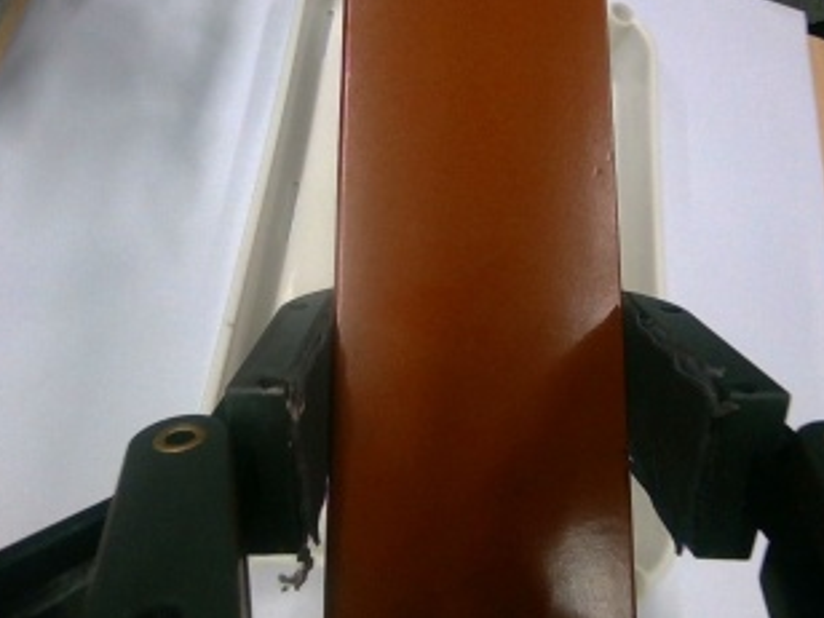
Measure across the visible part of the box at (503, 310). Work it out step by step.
Real size ≈ 4.2 cm
Edges: (338, 310), (619, 310)
Size in the image = 619 - 338 = 281 px
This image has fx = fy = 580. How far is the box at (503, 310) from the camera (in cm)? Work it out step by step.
Distance = focal length × real size / size in the image = 580 × 4.2 / 281 = 8.7 cm
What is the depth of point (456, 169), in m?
0.088
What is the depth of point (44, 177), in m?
0.274
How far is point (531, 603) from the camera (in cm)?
8.0
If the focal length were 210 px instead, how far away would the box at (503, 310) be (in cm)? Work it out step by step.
Distance = focal length × real size / size in the image = 210 × 4.2 / 281 = 3.1 cm
